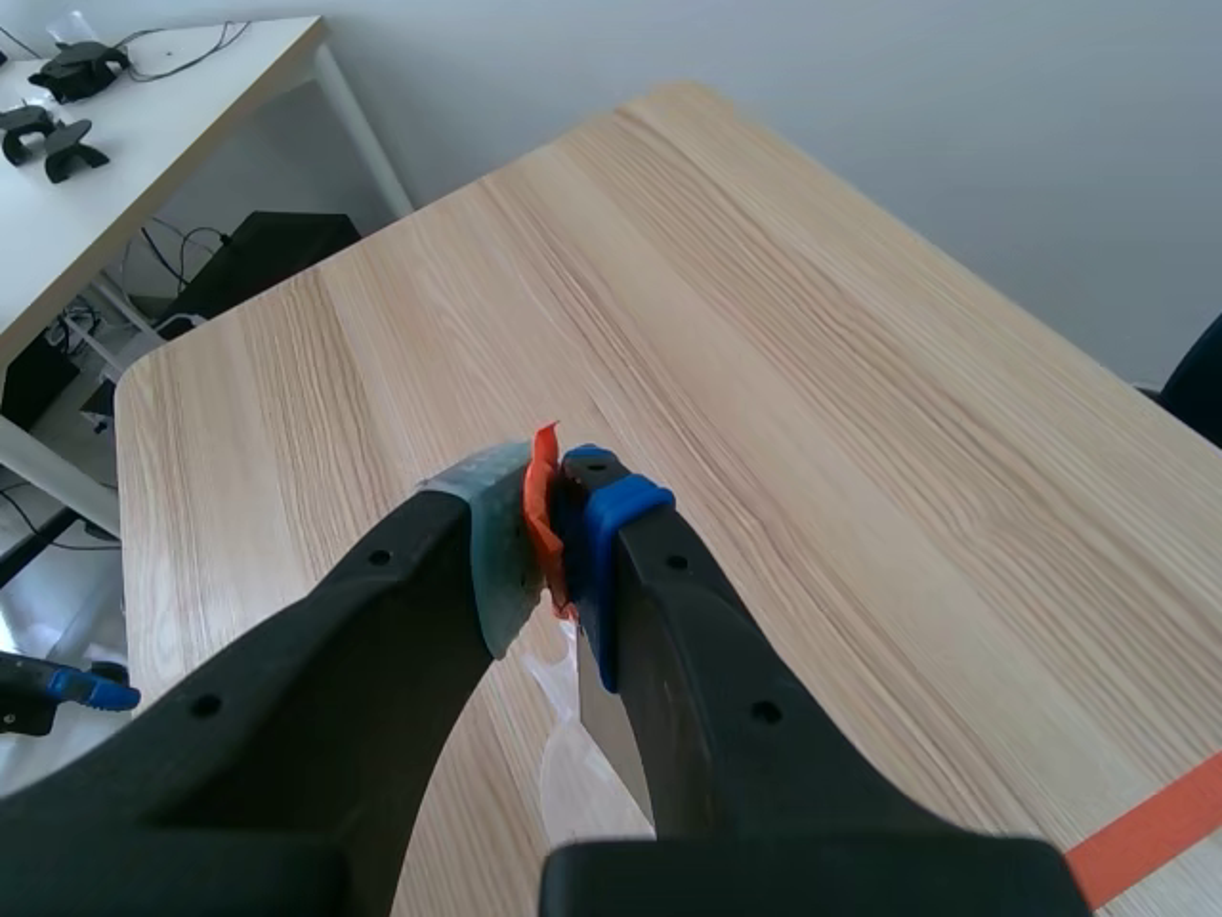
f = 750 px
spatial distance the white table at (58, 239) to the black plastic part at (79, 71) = 37.5 cm
